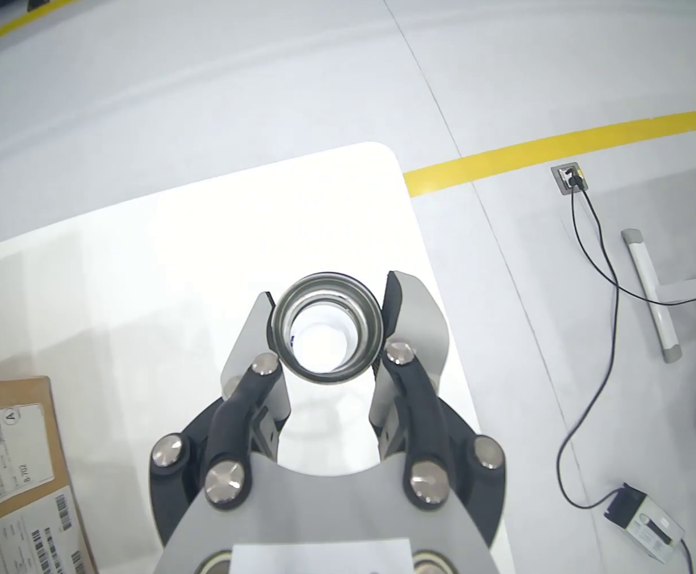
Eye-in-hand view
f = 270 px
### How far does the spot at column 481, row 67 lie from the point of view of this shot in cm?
111.0 cm

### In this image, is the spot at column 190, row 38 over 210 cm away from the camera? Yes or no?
no

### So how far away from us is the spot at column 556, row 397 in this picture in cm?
87.9 cm

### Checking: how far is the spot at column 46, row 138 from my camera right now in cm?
99.4 cm

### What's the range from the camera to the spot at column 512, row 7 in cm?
118.0 cm

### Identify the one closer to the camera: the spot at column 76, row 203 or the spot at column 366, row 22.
the spot at column 76, row 203

